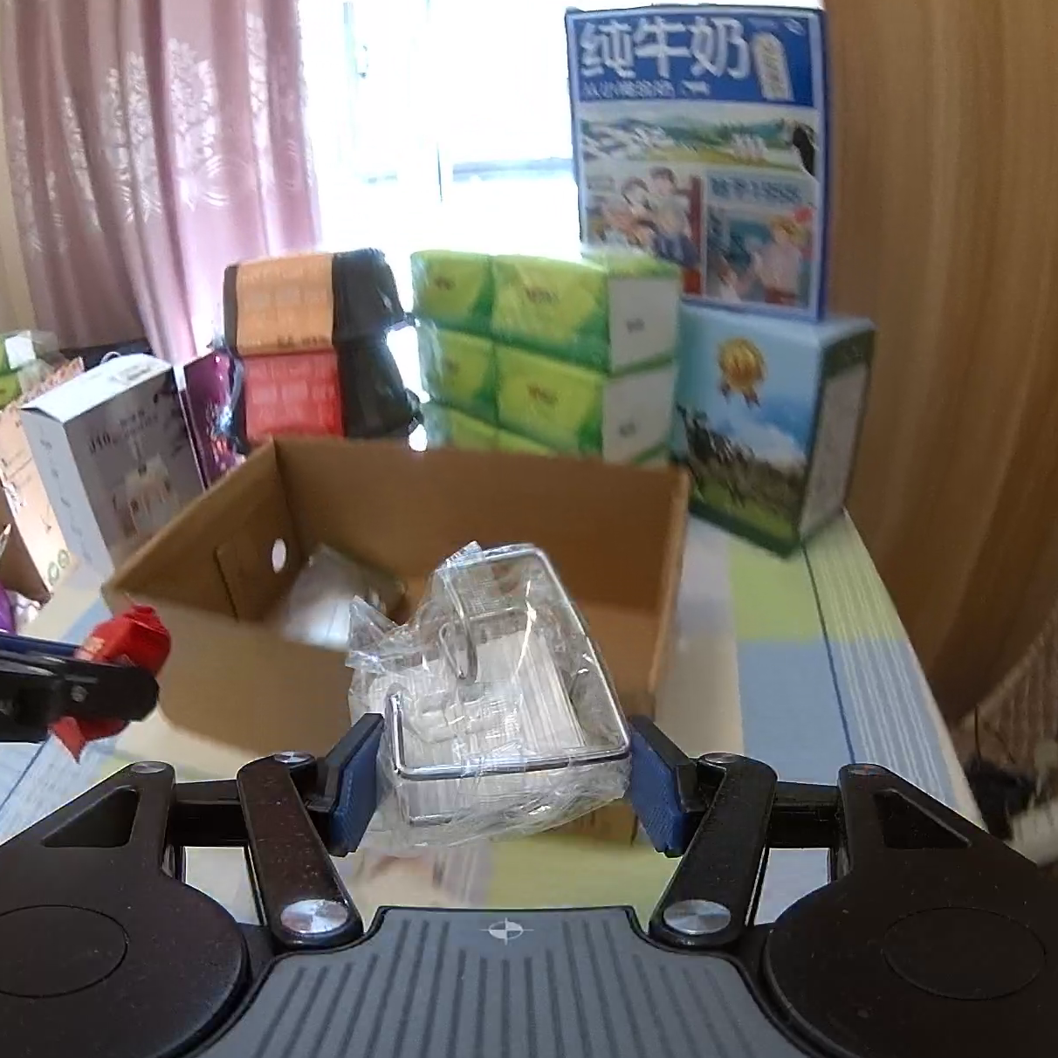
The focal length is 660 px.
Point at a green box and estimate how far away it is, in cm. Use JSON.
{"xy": [566, 407], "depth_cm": 50.5}
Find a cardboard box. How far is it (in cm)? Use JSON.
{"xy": [111, 446], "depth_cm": 51.3}
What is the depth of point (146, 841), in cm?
6.5
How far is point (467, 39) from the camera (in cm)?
119.2
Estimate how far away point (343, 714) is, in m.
0.331
